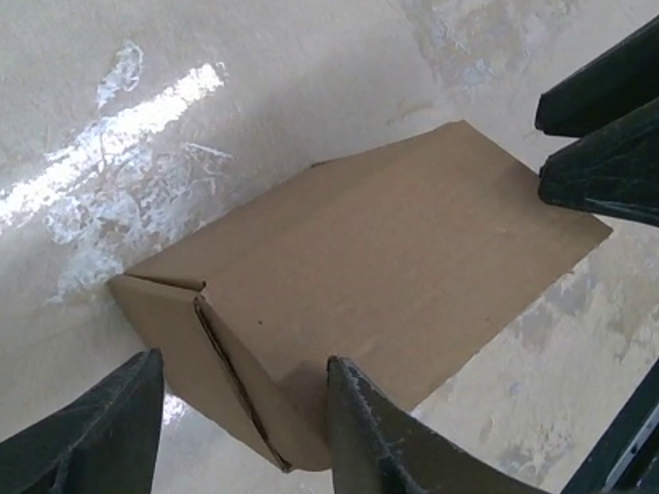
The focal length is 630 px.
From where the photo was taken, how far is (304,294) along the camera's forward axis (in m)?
0.17

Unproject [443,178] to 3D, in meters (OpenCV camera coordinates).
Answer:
(0.034, -0.021, 0.193)

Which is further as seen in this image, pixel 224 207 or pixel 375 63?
pixel 375 63

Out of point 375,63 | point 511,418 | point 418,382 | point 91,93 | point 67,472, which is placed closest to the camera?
point 67,472

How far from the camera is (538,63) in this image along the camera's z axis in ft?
1.27

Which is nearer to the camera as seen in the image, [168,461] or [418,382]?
[418,382]

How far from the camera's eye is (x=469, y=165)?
0.646 ft

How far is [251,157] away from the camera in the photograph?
29.0 centimetres

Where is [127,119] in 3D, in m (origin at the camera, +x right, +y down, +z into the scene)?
(-0.087, -0.055, 0.262)

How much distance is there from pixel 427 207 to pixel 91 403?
0.12 metres

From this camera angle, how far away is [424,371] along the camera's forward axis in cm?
15.7

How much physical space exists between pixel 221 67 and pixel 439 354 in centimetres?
18.4

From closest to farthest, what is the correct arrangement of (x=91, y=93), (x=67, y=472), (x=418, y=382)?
1. (x=67, y=472)
2. (x=418, y=382)
3. (x=91, y=93)

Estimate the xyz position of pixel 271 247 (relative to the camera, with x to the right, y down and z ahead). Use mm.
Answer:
(-17, 0, 174)

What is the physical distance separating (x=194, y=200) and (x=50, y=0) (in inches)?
3.99

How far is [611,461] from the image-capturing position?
0.40 m

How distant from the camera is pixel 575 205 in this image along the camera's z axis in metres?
0.18

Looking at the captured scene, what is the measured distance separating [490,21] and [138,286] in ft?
0.86

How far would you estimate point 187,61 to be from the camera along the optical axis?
278 millimetres

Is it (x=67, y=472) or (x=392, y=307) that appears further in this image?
(x=392, y=307)

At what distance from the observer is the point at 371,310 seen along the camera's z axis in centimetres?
16.5

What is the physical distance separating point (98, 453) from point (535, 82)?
35.9cm

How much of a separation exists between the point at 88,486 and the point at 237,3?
0.840 ft
